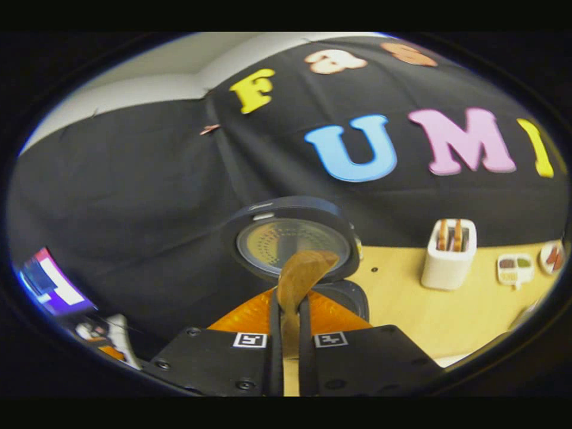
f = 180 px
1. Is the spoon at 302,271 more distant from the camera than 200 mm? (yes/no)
no
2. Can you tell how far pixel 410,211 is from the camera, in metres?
0.555 m
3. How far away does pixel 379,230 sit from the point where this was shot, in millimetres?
678 mm
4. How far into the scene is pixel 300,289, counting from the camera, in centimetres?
11.2 cm
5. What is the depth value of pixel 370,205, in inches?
26.0 in
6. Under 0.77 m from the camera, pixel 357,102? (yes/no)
yes
